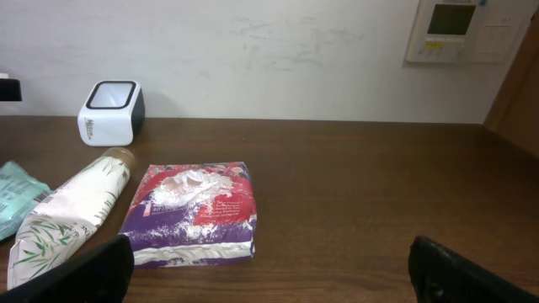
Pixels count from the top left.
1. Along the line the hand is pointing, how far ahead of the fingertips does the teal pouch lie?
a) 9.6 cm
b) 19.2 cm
b)
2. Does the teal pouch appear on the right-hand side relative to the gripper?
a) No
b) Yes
a)
